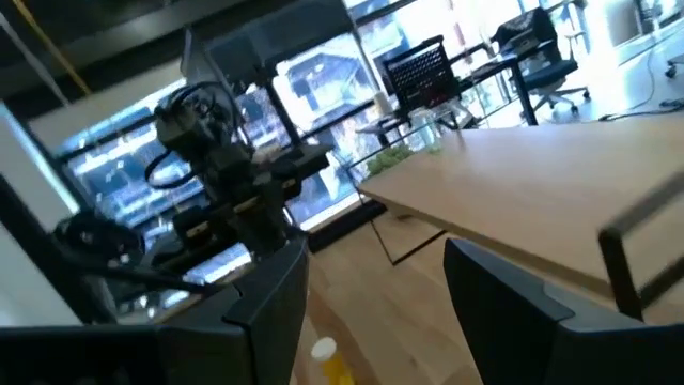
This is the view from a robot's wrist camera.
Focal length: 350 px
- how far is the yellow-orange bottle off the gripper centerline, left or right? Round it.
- Left: 3cm.
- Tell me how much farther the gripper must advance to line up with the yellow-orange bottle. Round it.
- About 17cm.
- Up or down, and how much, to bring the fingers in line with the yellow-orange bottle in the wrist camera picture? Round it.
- Down: 22cm.
